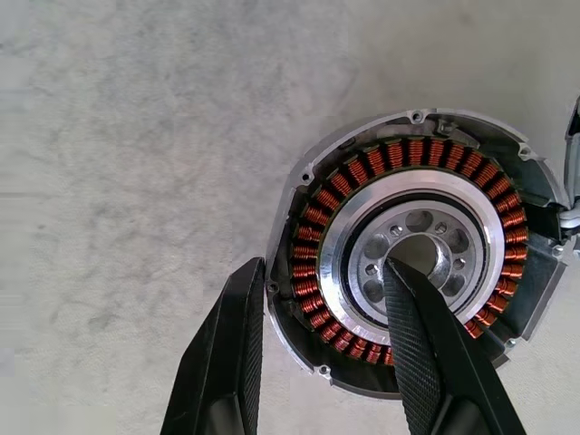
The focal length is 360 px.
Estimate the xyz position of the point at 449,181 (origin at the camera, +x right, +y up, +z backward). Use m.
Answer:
(0.047, 0.009, -0.100)

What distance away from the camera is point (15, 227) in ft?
0.388

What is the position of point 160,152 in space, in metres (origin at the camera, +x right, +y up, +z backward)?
(-0.042, 0.021, -0.119)

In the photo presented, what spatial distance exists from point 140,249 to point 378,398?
0.092 metres

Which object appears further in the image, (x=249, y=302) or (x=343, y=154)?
(x=343, y=154)

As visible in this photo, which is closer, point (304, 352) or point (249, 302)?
point (249, 302)

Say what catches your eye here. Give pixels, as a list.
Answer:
- motor housing (413, 254)

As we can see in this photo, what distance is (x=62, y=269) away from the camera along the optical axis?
4.80 inches

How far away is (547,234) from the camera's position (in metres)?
0.107

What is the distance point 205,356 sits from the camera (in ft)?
0.213

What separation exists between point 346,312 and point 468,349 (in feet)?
0.134

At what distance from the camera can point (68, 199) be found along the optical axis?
0.119 m

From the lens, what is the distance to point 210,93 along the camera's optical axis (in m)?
0.122

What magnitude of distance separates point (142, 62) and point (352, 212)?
8.6 centimetres

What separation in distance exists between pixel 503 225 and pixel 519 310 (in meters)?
0.031

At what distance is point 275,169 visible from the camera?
0.124 metres

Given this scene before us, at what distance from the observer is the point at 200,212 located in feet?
0.402
